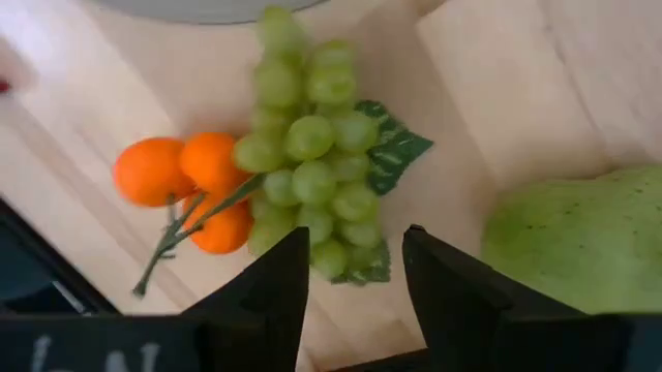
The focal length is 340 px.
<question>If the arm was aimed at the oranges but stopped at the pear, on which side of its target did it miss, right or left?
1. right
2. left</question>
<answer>1</answer>
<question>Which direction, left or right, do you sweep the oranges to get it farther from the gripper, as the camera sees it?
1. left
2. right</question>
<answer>1</answer>
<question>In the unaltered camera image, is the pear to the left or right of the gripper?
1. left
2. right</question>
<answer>2</answer>
